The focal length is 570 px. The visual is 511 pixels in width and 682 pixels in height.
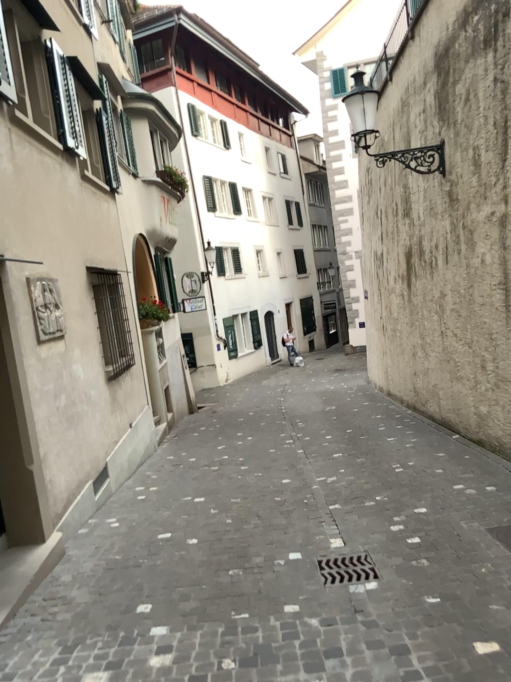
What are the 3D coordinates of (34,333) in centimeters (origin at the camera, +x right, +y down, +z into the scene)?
(-193, -5, 493)

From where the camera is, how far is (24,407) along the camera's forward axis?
455 centimetres

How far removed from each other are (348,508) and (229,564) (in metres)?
1.33

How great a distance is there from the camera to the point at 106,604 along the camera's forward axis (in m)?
3.67

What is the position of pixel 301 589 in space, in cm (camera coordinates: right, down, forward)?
(28, 157, 357)

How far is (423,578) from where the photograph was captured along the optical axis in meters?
3.47

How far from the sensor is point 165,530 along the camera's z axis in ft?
16.3

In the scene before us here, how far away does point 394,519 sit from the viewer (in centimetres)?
453

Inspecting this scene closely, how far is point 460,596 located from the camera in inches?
125

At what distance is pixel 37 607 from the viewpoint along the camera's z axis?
3736 millimetres

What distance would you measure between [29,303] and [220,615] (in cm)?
301

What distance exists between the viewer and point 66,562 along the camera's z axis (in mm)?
4512

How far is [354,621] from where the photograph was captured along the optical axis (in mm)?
3084

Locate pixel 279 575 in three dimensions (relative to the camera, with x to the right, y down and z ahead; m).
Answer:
(0.15, 1.59, 3.81)
